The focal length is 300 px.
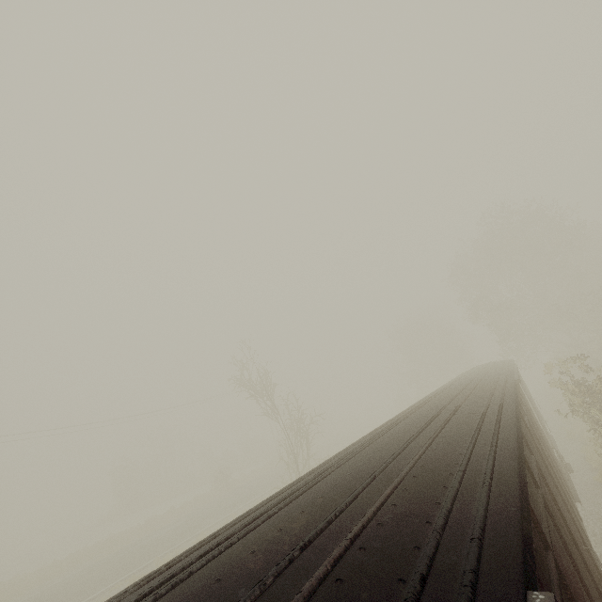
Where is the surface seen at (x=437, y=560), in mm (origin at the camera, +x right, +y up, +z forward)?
(833, -1577, 1832)

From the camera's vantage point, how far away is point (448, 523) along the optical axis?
2.20 metres

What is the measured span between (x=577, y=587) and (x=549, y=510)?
70cm

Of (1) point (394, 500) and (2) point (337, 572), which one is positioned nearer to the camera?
(2) point (337, 572)

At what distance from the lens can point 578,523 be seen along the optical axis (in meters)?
6.55

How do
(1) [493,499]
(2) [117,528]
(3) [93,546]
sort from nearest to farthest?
(1) [493,499]
(3) [93,546]
(2) [117,528]

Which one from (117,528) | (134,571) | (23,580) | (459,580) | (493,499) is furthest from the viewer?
(117,528)

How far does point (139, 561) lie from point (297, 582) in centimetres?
2560

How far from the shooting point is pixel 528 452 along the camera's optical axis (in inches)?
182

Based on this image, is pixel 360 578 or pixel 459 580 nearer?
pixel 459 580

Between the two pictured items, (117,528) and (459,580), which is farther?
(117,528)

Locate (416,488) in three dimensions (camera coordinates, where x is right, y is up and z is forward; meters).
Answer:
(1.09, -1.77, 2.84)

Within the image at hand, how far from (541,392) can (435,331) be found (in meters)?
13.8

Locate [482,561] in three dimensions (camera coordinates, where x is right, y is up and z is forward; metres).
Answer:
(1.07, -1.54, 1.78)

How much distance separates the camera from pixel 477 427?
457 centimetres

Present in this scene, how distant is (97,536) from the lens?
3303cm

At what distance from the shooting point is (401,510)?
2.48 m

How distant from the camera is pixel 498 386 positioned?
28.9ft

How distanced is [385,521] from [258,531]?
117 centimetres

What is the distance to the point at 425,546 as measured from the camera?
6.49 ft

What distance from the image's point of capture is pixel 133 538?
85.4 ft
